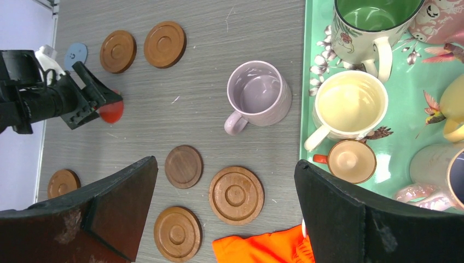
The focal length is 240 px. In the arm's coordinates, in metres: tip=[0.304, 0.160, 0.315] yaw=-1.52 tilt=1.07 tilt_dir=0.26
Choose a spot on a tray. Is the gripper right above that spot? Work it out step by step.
Tray: at (304, 109)
Where the gripper would land: (285, 168)
Gap right in the image ~ 0.039 m
Gap up in the image ~ 0.102 m
Image right, in the arm's axes = (cos(yaw), sin(yaw)) = (cos(-1.52), sin(-1.52)) = (0.051, -0.999)
Image up, in the arm's axes = (-sin(yaw), cos(yaw)) = (0.999, 0.051)
Move = gap right * image right + gap up * image up = 0.039 * (0.051, -0.999) + 0.102 * (0.999, 0.051) = (0.104, -0.034) m
New position = tip + move = (0.304, 0.160) + (0.104, -0.034) = (0.408, 0.126) m
Distance to move = sqrt(0.104**2 + (-0.034)**2) = 0.109 m
Lined up (within 0.02 m)? 0.109 >= 0.02, so no
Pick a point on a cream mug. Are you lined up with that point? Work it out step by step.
Cream mug: at (350, 104)
Where the gripper would land: (285, 168)
Gap right in the image ~ 0.113 m
Gap up in the image ~ 0.104 m
Image right, in the arm's axes = (cos(yaw), sin(yaw)) = (cos(-1.52), sin(-1.52)) = (0.051, -0.999)
Image up, in the arm's axes = (-sin(yaw), cos(yaw)) = (0.999, 0.051)
Move = gap right * image right + gap up * image up = 0.113 * (0.051, -0.999) + 0.104 * (0.999, 0.051) = (0.110, -0.108) m
New position = tip + move = (0.304, 0.160) + (0.110, -0.108) = (0.414, 0.052) m
Distance to move = sqrt(0.110**2 + (-0.108)**2) = 0.154 m
Lined up (within 0.02 m)? 0.154 >= 0.02, so no
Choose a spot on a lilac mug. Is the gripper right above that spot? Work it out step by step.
Lilac mug: at (257, 93)
Where the gripper would land: (285, 168)
Gap right in the image ~ -0.046 m
Gap up in the image ~ 0.144 m
Image right, in the arm's axes = (cos(yaw), sin(yaw)) = (cos(-1.52), sin(-1.52)) = (0.051, -0.999)
Image up, in the arm's axes = (-sin(yaw), cos(yaw)) = (0.999, 0.051)
Move = gap right * image right + gap up * image up = -0.046 * (0.051, -0.999) + 0.144 * (0.999, 0.051) = (0.142, 0.053) m
New position = tip + move = (0.304, 0.160) + (0.142, 0.053) = (0.446, 0.213) m
Distance to move = sqrt(0.142**2 + 0.053**2) = 0.152 m
Lined up (within 0.02 m)? 0.152 >= 0.02, so no
